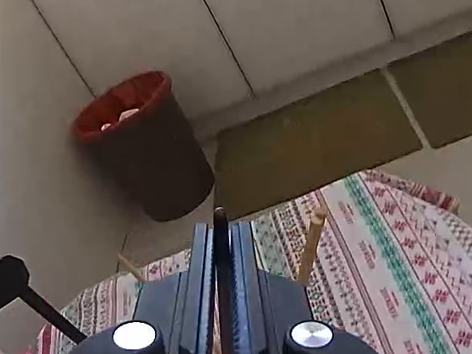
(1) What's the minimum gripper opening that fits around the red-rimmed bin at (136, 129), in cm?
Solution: 22
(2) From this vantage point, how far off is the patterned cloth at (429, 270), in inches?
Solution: 18
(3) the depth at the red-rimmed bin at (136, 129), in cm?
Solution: 105
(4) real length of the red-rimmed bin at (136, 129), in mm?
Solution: 367
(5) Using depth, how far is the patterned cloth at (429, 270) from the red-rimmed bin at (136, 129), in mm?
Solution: 723
